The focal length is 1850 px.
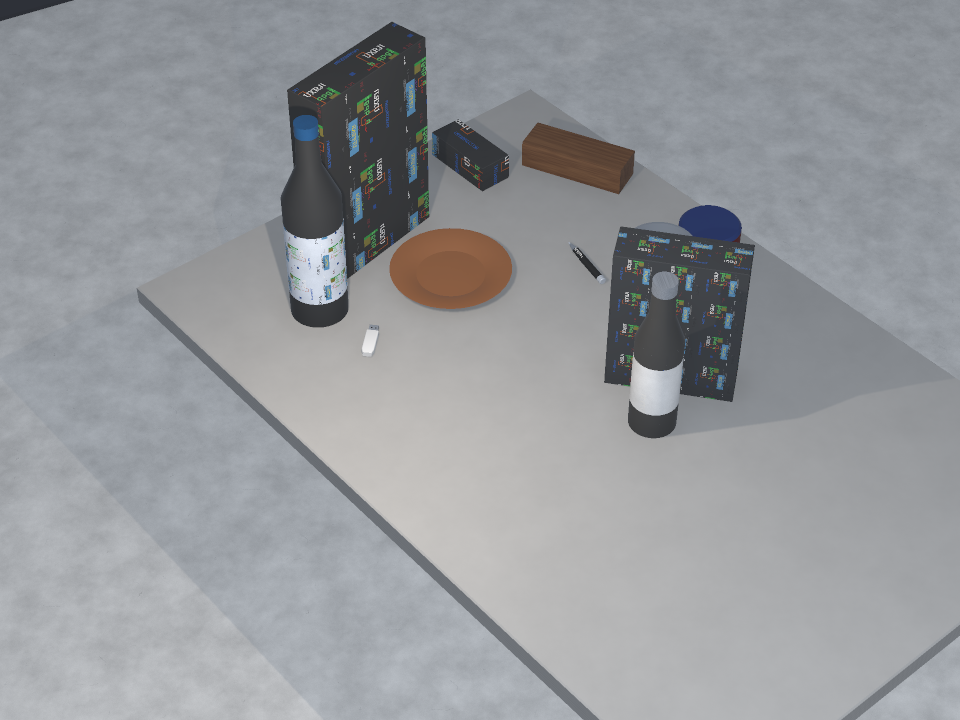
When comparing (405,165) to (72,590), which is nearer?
(405,165)

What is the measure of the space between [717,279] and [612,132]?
62.17 inches

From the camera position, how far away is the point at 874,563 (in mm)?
2115

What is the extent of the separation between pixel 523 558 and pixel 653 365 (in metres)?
0.28

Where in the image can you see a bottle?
(314, 234)

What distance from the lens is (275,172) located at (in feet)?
11.85

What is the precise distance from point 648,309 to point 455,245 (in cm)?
37.9

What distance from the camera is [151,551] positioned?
291.4 centimetres

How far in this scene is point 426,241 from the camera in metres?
2.51

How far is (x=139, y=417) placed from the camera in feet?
10.26

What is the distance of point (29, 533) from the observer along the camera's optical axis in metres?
2.94

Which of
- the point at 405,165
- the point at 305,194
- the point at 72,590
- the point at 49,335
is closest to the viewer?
the point at 305,194

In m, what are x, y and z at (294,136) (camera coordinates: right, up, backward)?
(-0.233, 0.281, -2.318)

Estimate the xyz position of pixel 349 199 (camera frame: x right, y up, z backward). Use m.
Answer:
(-0.169, 0.207, -2.386)

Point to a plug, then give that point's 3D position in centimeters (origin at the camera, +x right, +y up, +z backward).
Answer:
(370, 340), at (-14.0, 2.5, -236.8)

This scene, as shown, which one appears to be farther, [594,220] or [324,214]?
[594,220]

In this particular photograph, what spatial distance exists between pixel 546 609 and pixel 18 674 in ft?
3.39

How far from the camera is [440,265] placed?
2.48m

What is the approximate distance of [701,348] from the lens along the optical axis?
2251 mm
